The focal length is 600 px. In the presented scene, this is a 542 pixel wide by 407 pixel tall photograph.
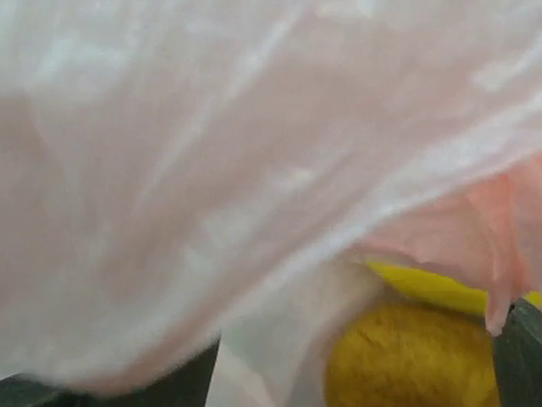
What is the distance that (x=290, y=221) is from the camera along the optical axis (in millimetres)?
144

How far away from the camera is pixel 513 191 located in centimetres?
13.2

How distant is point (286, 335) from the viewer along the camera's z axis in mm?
280

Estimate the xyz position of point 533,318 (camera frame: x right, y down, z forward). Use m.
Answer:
(0.053, 0.023, 0.113)

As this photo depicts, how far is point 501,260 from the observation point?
5.33 inches

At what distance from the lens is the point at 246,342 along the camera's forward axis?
0.948 ft

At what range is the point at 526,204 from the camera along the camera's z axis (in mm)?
130

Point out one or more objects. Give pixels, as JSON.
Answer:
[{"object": "yellow fruit", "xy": [430, 287]}, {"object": "small orange", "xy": [411, 381]}]

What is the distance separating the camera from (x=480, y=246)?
0.453ft

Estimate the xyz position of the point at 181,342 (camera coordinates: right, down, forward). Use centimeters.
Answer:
(-1.8, 2.8, 12.5)

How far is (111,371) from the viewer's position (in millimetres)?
97
